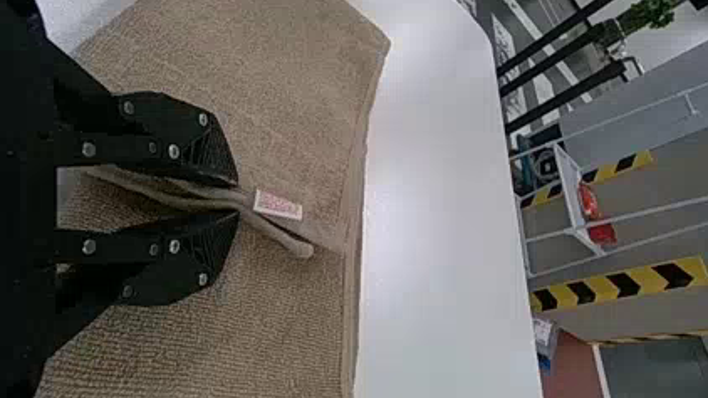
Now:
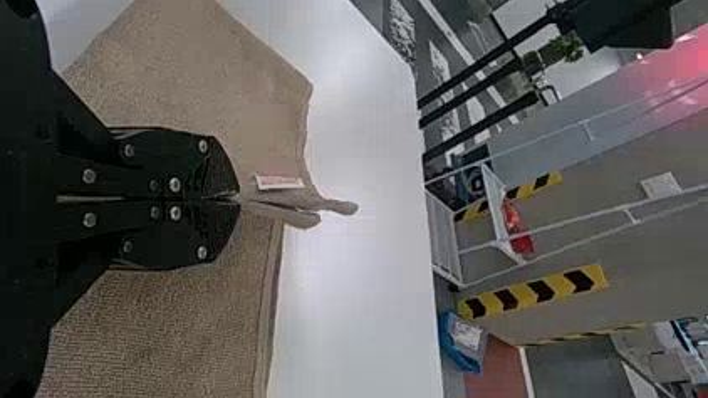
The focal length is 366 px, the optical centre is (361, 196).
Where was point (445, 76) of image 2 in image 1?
[510, 52]
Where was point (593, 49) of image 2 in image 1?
[699, 6]
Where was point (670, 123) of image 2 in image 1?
out of view
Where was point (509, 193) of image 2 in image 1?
[585, 177]
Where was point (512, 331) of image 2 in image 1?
[586, 327]
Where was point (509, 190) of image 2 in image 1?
[585, 173]
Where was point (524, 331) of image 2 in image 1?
[601, 328]
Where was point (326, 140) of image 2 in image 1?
[404, 111]
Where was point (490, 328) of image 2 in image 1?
[562, 322]
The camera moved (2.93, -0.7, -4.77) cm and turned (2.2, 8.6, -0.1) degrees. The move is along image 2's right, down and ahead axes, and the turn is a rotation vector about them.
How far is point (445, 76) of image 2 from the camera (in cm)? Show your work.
In image 1: (510, 52)
Lens distortion: small
Without the rotation = (510, 52) rotated by (-2.2, -8.6, 0.1) degrees = (448, 75)
Parallax in x = 448 − 445 = 3 px, too small to triangulate
Estimated depth ≈ 434.8 cm
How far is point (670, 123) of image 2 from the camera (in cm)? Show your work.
In image 1: out of view, so can't triangulate
Estimated depth ≈ 184.3 cm
